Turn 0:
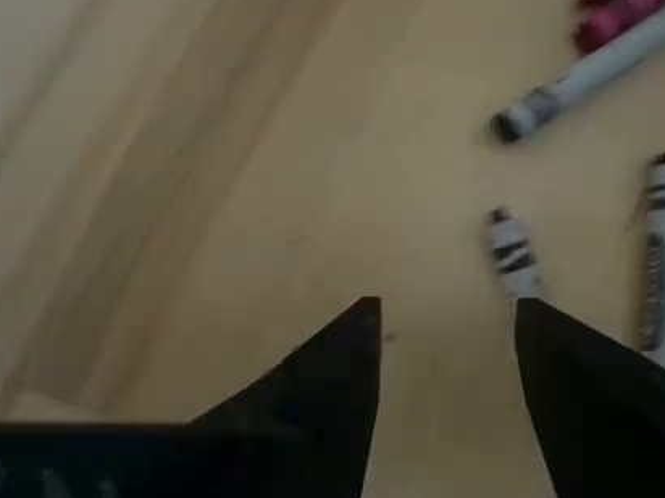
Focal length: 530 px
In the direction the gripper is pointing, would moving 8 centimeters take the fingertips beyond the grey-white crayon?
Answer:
yes
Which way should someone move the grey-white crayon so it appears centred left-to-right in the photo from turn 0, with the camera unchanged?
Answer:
left
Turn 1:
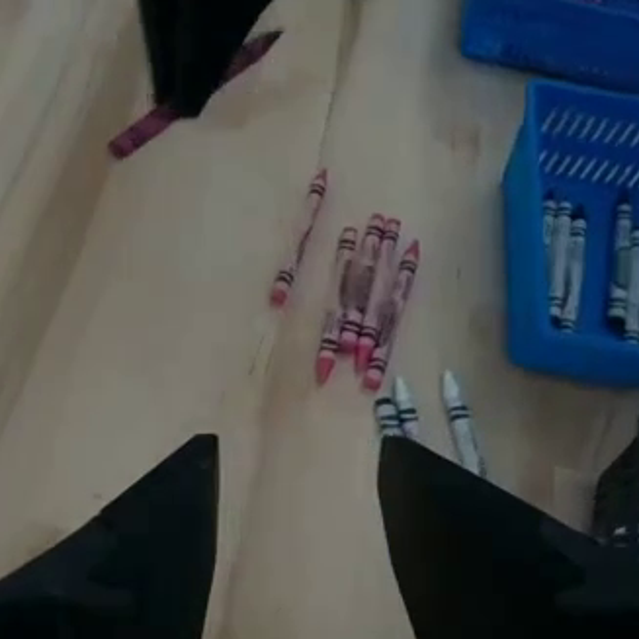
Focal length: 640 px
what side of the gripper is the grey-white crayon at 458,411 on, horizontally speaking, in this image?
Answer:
right
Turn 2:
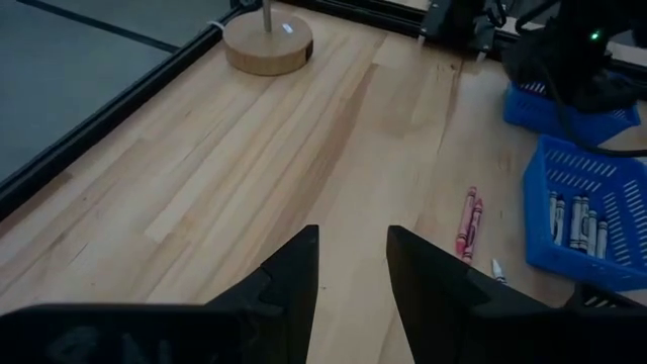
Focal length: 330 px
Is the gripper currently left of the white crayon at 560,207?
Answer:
yes
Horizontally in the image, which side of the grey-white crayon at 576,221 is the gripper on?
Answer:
left
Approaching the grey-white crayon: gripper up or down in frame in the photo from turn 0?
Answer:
up
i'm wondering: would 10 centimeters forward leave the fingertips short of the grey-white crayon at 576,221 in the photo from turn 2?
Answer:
yes
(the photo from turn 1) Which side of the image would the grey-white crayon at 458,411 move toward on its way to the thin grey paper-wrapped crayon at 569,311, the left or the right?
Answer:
right
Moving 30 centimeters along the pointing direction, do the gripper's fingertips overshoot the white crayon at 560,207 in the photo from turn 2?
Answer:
yes
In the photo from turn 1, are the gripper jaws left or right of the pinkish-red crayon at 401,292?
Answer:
left
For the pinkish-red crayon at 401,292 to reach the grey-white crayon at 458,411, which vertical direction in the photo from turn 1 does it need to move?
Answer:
down
